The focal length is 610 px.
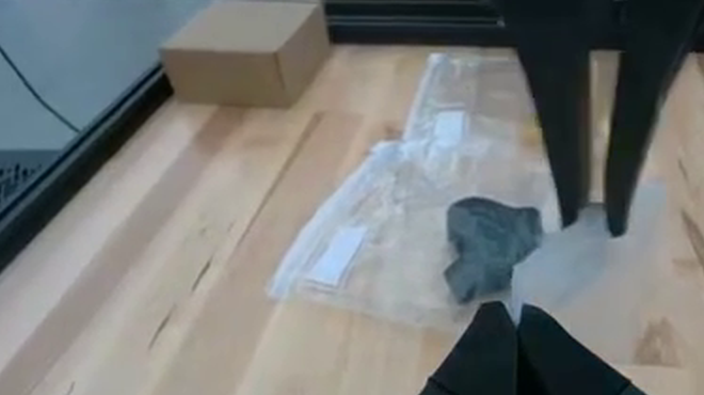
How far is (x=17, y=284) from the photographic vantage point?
1.321 feet

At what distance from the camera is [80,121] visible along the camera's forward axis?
2224 millimetres

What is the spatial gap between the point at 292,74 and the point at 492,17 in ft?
0.66

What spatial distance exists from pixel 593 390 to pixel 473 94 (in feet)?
1.50

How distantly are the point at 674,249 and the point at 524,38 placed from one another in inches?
9.81

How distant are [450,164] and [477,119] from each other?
0.07 meters

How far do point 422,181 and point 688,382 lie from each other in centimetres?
21.6

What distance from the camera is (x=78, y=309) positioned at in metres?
0.38

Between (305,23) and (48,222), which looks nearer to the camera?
(48,222)

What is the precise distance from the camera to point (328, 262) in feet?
1.22

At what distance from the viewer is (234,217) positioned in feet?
1.39

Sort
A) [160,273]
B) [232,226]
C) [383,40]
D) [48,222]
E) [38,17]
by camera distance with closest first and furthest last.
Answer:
1. [160,273]
2. [232,226]
3. [48,222]
4. [383,40]
5. [38,17]

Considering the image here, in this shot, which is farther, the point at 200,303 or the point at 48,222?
the point at 48,222

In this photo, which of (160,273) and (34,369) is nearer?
(34,369)

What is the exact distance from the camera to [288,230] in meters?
0.41

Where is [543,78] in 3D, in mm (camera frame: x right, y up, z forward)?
(48, 30, 149)

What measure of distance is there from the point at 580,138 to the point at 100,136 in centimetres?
42.7

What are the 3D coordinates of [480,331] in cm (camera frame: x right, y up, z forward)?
(1.9, -2.0, 8.9)

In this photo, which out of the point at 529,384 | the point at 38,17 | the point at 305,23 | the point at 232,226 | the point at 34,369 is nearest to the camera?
the point at 529,384

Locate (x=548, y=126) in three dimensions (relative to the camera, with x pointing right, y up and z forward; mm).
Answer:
(51, 18, 153)

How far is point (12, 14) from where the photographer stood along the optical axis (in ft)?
10.25

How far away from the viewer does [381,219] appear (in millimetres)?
397

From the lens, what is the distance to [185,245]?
40.8 centimetres
